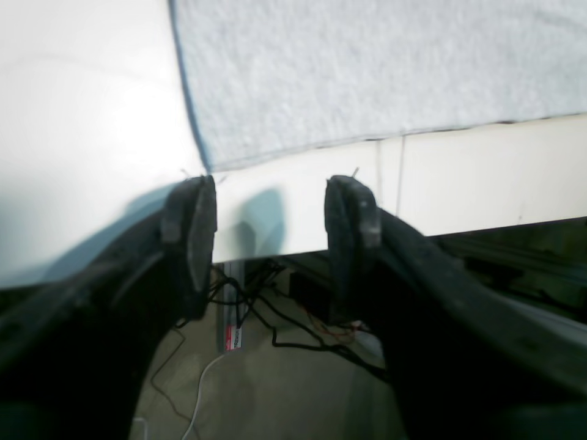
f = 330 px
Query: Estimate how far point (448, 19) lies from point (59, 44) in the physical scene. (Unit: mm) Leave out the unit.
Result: 185
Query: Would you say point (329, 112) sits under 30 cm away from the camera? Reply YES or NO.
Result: YES.
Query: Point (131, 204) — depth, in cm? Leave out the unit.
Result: 11.3
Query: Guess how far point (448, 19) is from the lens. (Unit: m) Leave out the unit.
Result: 0.183
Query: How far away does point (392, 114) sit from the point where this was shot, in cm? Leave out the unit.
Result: 16.9
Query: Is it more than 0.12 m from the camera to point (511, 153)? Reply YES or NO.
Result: YES.
